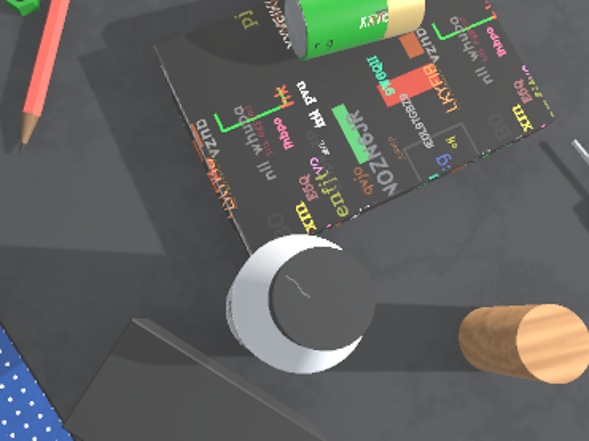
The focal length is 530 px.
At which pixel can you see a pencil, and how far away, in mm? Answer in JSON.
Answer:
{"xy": [48, 46], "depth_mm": 272}

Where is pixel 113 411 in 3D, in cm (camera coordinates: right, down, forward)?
(-7.1, 7.5, 20.0)

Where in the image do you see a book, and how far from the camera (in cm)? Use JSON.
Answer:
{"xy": [349, 104], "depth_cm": 27.6}

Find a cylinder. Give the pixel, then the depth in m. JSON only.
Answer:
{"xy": [527, 343], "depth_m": 0.236}

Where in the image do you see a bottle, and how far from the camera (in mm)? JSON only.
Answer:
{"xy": [301, 303], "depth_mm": 151}

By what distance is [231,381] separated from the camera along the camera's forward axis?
21.0 cm

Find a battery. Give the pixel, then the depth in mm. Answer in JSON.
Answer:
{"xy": [354, 10], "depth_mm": 251}

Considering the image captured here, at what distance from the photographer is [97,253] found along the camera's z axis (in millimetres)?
265

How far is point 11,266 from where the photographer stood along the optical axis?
10.12 inches

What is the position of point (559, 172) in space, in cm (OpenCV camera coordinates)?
(15.0, -2.7, 31.5)

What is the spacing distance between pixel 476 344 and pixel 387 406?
0.055m

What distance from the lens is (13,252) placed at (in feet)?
0.848

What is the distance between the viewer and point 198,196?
0.916 ft

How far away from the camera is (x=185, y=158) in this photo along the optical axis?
0.925 ft

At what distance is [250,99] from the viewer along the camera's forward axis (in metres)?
0.268

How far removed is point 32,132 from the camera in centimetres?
27.1
